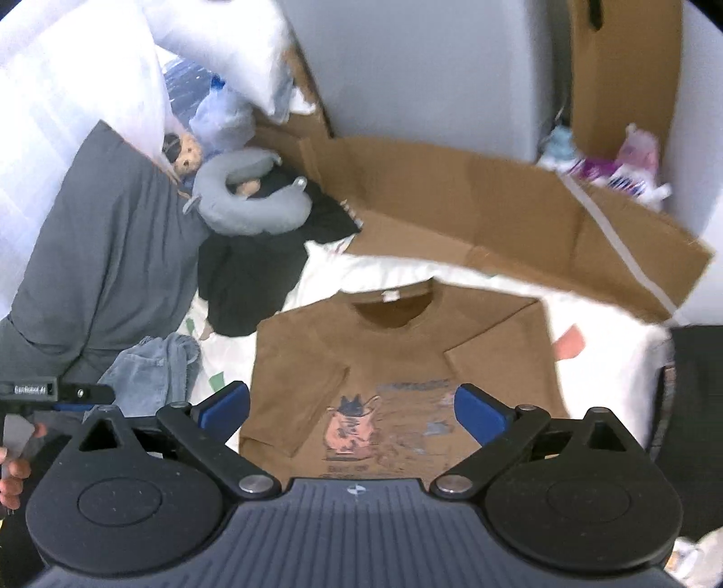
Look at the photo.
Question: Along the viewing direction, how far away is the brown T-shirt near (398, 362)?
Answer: 56.7 centimeters

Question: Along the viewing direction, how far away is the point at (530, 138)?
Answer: 49.7 centimeters

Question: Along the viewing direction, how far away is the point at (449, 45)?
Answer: 41.1 centimeters

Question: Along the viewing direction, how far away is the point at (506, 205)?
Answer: 55.8 centimeters

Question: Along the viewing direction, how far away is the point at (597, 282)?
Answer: 52.2 centimeters

